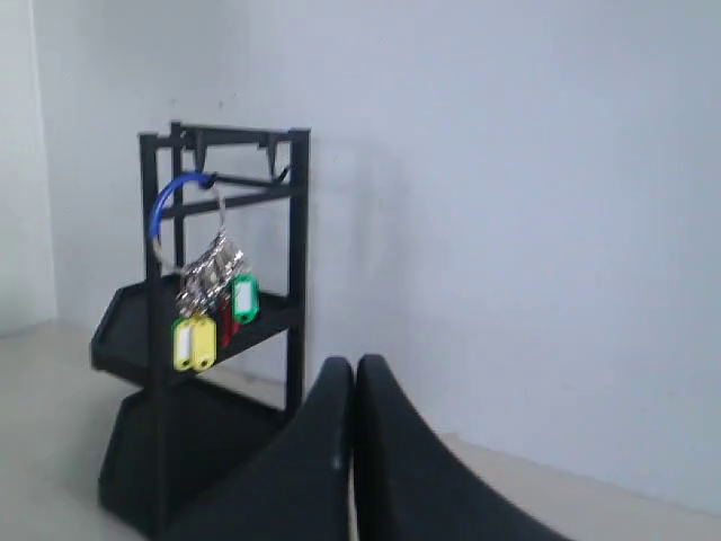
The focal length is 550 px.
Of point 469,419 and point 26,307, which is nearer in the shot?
point 469,419

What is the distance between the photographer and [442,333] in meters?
0.717

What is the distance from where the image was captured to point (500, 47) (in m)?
0.610

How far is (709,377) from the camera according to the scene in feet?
1.907

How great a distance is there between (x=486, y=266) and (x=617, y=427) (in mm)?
232

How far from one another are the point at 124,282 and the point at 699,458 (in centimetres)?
90.0

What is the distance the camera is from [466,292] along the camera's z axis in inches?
27.14

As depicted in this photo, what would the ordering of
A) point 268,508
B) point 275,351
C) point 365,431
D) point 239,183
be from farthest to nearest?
point 275,351
point 239,183
point 365,431
point 268,508

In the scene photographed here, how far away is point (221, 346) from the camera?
568 millimetres

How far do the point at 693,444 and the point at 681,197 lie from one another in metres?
0.268

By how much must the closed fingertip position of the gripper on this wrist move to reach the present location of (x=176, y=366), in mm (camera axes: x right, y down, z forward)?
(-173, 81, 411)

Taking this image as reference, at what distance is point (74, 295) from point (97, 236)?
0.506 feet

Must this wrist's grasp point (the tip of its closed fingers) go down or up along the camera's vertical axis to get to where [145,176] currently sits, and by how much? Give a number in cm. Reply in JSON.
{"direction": "up", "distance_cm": 9.2}

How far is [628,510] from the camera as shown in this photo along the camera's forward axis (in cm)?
63.0

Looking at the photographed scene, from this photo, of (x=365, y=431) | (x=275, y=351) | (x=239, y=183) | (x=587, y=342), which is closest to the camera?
(x=365, y=431)

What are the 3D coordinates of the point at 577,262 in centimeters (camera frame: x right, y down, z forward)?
(24.2, 1.6, 61.9)

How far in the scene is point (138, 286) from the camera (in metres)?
0.733

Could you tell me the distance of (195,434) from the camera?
0.724m

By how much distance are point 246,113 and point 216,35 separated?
117 mm

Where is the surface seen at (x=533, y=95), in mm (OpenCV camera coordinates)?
(189, -165, 604)

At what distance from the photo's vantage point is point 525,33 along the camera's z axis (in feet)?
1.952

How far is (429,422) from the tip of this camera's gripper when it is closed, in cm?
67.2

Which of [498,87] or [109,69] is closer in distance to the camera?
[498,87]

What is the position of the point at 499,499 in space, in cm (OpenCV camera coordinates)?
(1.7, 3.0, 6.8)

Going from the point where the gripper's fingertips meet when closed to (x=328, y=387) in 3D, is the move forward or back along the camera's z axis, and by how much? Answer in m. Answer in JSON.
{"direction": "back", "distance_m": 0.021}

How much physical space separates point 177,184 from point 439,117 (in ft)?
1.040

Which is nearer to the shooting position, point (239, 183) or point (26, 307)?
point (239, 183)
